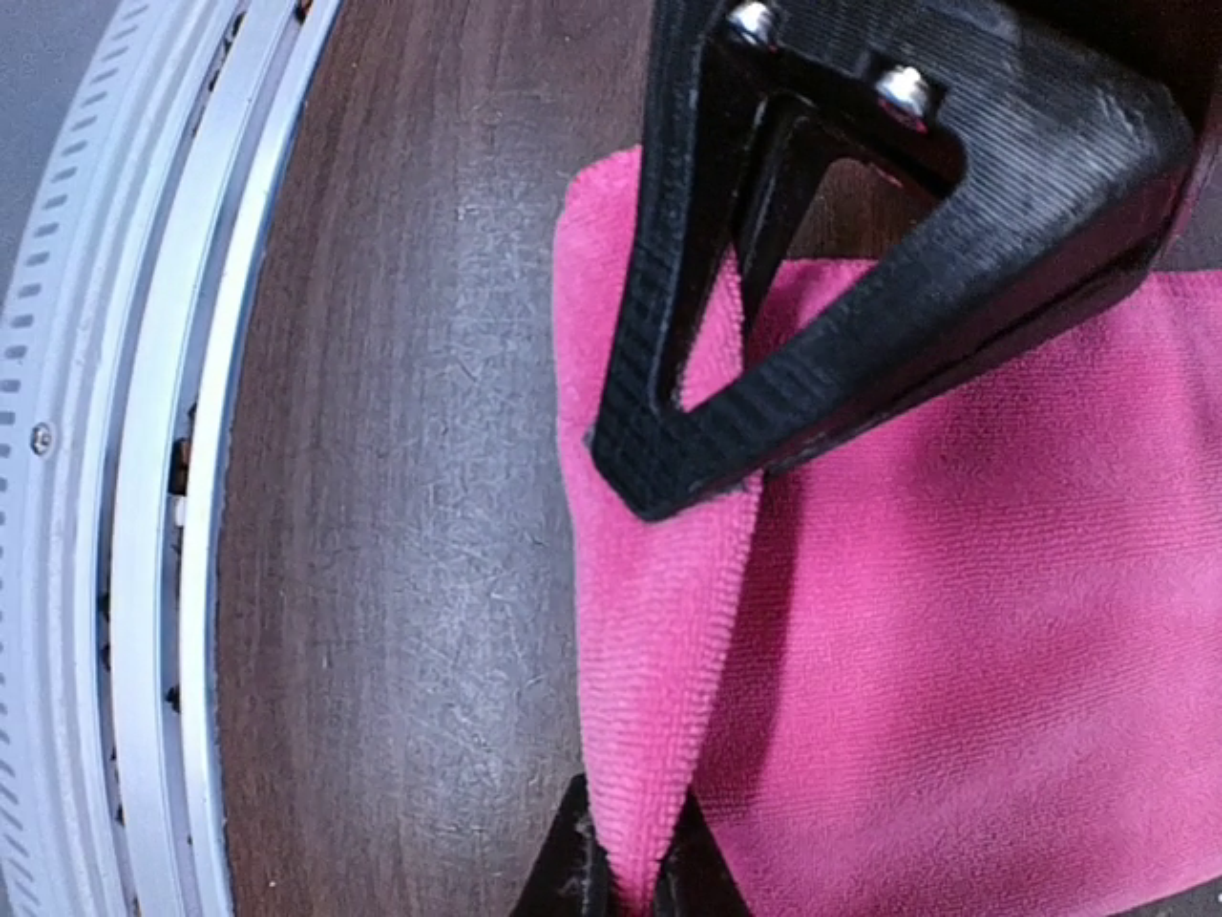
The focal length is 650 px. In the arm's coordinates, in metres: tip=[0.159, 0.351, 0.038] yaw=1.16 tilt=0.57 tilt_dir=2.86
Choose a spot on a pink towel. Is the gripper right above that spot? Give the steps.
Pink towel: at (923, 658)
Spot straight below the gripper: (630, 801)
Offset right in the image ≈ 0.052 m
Offset up in the image ≈ 0.019 m
Image right, in the arm's axes = (cos(yaw), sin(yaw)) = (cos(1.16), sin(1.16)) = (0.399, 0.917)
Image up, in the arm's axes = (-sin(yaw), cos(yaw)) = (-0.917, 0.399)
Move = offset right × image right + offset up × image up = 0.052 × (0.399, 0.917) + 0.019 × (-0.917, 0.399) = (0.003, 0.055) m
New position = tip + move = (0.159, 0.351) + (0.003, 0.055) = (0.162, 0.406) m
Length of the move = √(0.003² + 0.055²) = 0.055 m
Lined up (within 0.02 m)? 0.055 ≥ 0.02, so no
